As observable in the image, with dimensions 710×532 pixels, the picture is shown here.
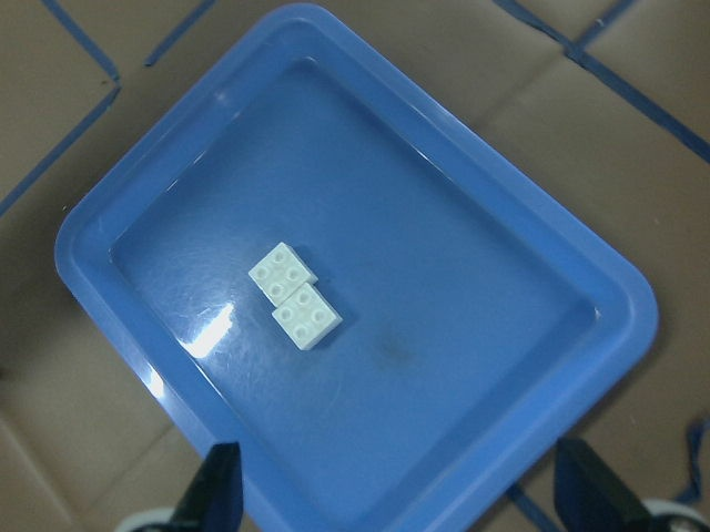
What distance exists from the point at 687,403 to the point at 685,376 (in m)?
0.016

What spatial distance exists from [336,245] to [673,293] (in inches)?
8.40

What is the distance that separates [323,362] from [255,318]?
0.058m

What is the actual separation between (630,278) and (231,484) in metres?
0.246

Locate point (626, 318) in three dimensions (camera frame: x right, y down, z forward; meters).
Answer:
(0.149, 0.032, 0.288)

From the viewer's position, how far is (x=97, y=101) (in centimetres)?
42.2

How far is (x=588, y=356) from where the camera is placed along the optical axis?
0.983 feet

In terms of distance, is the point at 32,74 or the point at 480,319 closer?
the point at 480,319

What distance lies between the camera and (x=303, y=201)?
1.203 feet

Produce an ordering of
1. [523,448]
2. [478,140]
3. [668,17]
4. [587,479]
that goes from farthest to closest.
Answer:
[668,17]
[478,140]
[523,448]
[587,479]

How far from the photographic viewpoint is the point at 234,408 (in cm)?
35.1

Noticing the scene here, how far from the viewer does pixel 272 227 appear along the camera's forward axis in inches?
14.49

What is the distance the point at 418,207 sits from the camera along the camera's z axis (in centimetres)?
34.9

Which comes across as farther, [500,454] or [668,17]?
[668,17]

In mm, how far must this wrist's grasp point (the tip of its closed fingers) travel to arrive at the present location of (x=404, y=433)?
174

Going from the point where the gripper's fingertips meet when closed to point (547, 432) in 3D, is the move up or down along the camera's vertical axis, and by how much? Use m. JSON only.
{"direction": "down", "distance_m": 0.034}

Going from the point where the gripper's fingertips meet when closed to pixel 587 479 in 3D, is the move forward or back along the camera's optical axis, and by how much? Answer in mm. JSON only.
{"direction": "back", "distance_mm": 36}

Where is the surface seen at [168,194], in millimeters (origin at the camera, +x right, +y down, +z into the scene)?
(-147, -52, 390)

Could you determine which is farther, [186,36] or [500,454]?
[186,36]

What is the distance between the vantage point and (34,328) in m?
0.395

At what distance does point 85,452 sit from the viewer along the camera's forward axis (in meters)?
0.368

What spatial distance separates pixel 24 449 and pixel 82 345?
3.44 inches

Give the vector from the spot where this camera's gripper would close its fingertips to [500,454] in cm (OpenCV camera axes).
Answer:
(6.8, 4.9, 13.0)

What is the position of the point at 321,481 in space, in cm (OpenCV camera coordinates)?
(-2.6, 14.2, 33.1)

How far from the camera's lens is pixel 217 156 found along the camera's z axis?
387 millimetres

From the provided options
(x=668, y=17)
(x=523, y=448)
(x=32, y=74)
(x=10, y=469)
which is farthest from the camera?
(x=32, y=74)

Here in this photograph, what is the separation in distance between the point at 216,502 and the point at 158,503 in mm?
277
